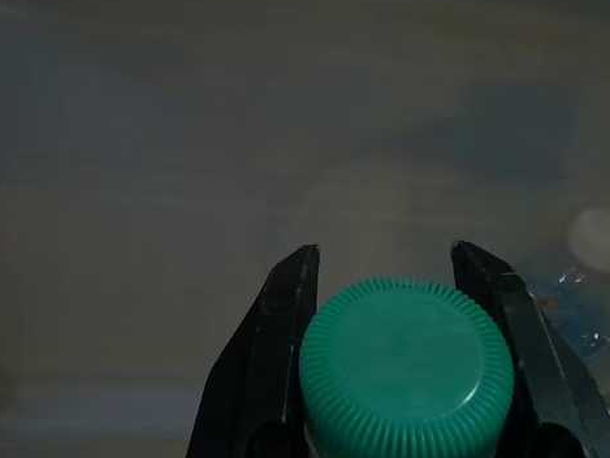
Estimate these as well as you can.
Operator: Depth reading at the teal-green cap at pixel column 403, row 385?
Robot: The distance between the lens and the teal-green cap at pixel column 403, row 385 is 6.6 cm.
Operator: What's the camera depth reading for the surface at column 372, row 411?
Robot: The image puts the surface at column 372, row 411 at a depth of 6.5 cm.
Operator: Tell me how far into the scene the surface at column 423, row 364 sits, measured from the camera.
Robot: Along the camera's viewing axis, the surface at column 423, row 364 is 6.7 cm out.
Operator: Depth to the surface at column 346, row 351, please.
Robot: The camera is separated from the surface at column 346, row 351 by 7.1 cm.
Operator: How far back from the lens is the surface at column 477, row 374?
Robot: The image puts the surface at column 477, row 374 at a depth of 6.6 cm.
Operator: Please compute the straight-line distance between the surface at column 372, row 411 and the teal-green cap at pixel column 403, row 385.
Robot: A string stretched from the surface at column 372, row 411 to the teal-green cap at pixel column 403, row 385 would measure 0.5 cm.
